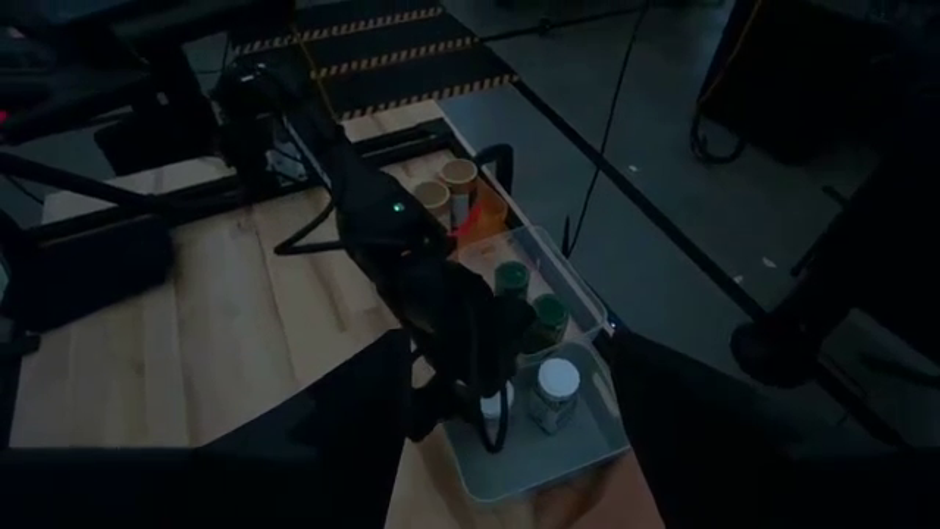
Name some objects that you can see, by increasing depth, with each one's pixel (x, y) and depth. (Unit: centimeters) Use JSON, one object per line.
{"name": "white bottle", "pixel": [552, 401], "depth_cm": 52.1}
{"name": "gray plastic tray", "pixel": [530, 459], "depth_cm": 56.6}
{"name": "clear plastic bin", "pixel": [532, 246], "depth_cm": 75.5}

